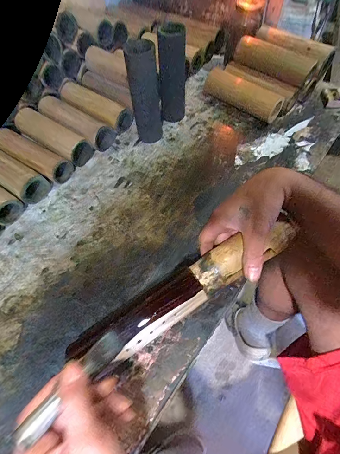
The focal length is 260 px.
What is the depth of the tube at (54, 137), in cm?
54.3
